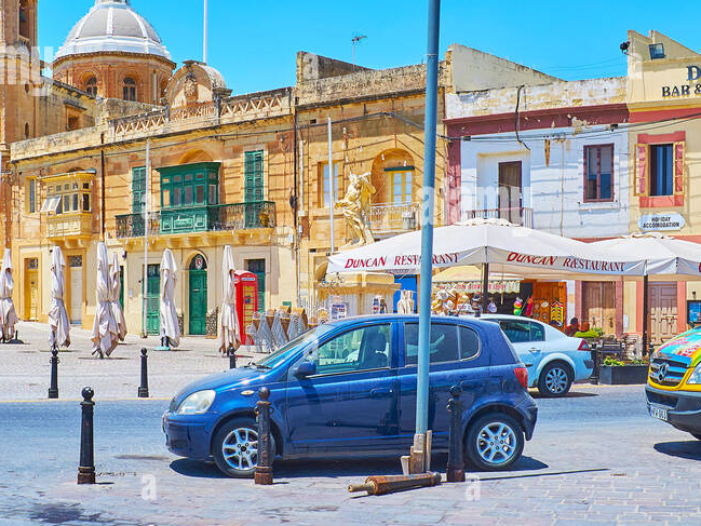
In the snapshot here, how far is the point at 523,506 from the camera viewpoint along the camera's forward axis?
28.1ft

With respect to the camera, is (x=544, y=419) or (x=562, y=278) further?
(x=562, y=278)

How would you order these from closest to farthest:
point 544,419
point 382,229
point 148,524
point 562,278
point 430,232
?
point 148,524
point 430,232
point 544,419
point 562,278
point 382,229

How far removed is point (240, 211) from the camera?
38295 mm

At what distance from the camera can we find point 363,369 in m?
10.2

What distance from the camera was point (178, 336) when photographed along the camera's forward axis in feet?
98.0

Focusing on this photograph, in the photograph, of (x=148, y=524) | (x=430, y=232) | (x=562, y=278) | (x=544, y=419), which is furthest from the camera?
(x=562, y=278)

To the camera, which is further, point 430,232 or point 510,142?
point 510,142

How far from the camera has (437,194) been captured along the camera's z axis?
3262cm

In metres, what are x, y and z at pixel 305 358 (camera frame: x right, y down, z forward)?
(-0.41, 0.88, 10.19)

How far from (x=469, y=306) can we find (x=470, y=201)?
27.8 ft

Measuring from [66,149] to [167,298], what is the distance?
19238 mm

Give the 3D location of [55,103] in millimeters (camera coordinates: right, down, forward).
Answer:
(-14981, -8192, 57666)

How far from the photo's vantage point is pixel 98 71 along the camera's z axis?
6483cm

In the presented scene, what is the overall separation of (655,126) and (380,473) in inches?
813

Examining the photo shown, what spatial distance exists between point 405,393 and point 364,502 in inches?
62.2

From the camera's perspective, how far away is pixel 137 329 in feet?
140

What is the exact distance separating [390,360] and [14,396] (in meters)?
10.0

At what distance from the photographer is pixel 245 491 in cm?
943

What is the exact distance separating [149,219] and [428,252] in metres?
33.2

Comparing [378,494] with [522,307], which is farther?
[522,307]

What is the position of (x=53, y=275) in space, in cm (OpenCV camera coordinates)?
(-746, 33, 2855)

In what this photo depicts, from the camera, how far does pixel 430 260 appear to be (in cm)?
993
